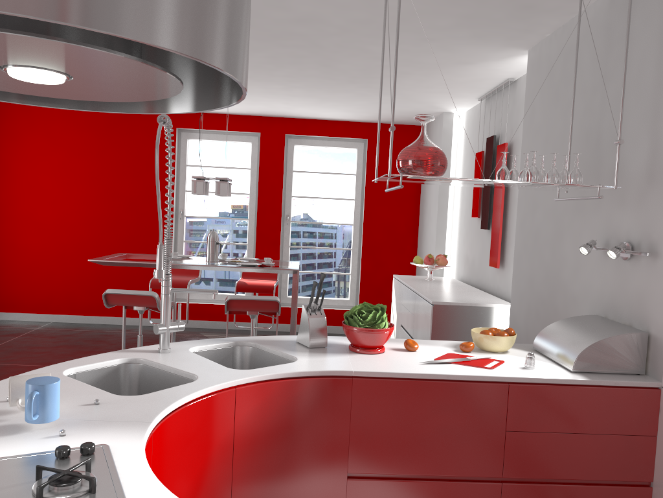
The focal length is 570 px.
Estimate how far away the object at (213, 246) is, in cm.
504.3
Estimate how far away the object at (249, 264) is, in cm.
482.7
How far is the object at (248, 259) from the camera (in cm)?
534.2
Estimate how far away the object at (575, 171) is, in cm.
242.6
